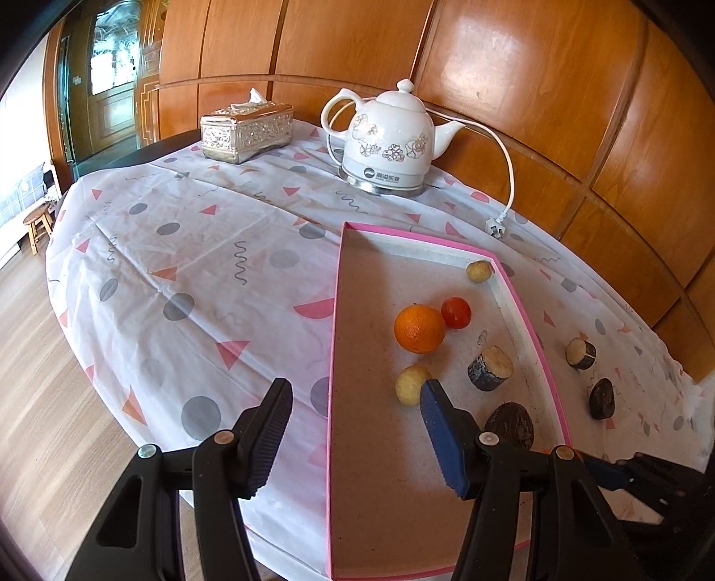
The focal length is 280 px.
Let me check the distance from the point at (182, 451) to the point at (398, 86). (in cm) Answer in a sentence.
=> Going straight from the point at (182, 451) to the point at (398, 86) covers 49.3 cm.
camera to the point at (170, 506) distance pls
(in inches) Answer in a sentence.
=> The point at (170, 506) appears at a camera distance of 2.0 in.
